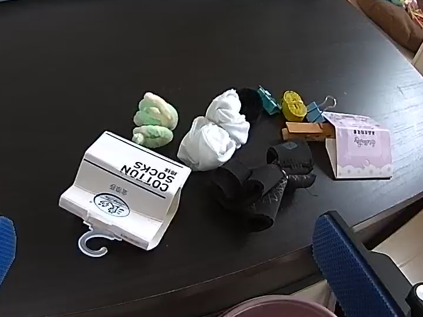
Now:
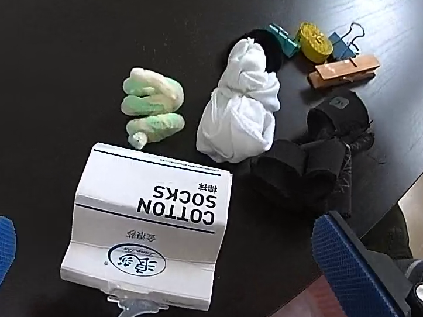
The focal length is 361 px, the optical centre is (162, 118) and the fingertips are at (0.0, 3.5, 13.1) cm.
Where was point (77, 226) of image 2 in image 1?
[79, 176]
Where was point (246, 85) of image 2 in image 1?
[219, 118]
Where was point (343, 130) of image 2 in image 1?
[286, 163]
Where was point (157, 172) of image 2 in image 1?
[141, 154]
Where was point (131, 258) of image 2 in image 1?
[108, 203]
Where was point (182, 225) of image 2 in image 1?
[145, 187]
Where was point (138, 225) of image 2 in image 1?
[118, 181]
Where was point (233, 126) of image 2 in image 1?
[201, 141]
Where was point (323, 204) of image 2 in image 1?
[252, 207]
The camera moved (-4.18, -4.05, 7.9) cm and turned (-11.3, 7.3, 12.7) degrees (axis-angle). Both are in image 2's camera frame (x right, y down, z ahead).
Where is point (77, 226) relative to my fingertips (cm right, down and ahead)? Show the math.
In image 1: (79, 176)
Lens distortion: small
With the camera's turn undone = (79, 176) rotated by (11.3, -7.3, -12.7) degrees = (38, 128)
Shift in y = 128 − 226 = -98 px
Pixels from centre = 128 − 118 = 10 px
Depth = (focal length × move down − pixels from centre × move ahead) / shift = (361 × (-4.05) − 10 × 7.9) / (-98) = (-1462.05 − 79) / (-98) = -1541.05 / (-98) = 15.7 cm
Right of the camera ≈ -3.9 cm
Down from the camera ≈ 5.0 cm
From the fingertips = (right, down, depth) − fingertips = (-3.9, 5.0, 15.7) − (0.0, 3.5, 13.1) = (-3.9, 1.5, 2.6) cm
If I closed now, would that point be between the fingertips? no
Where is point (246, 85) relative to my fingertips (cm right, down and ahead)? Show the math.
In image 1: (219, 118)
Lens distortion: small
With the camera's turn undone = (219, 118) rotated by (11.3, -7.3, -12.7) degrees = (164, 39)
Shift in x = 164 − 246 = -82 px
Pixels from centre = 164 − 162 = 2 px
Depth = (focal length × move right − pixels from centre × move ahead) / shift = (361 × (-4.18) − 2 × 7.9) / (-82) = (-1508.98 − 15.8) / (-82) = -1524.78 / (-82) = 18.6 cm
Right of the camera = (x − centre x) × depth / focal length = (246 − 162) × 18.6 / 361 = 4.3 cm
Down from the camera = (y − centre y) × depth / focal length = (85 − 118) × 18.6 / 361 = -1.7 cm
From the fingertips = (right, down, depth) − fingertips = (4.3, -1.7, 18.6) − (0.0, 3.5, 13.1) = (4.3, -5.2, 5.5) cm
If I closed now, would that point be between the fingertips? no
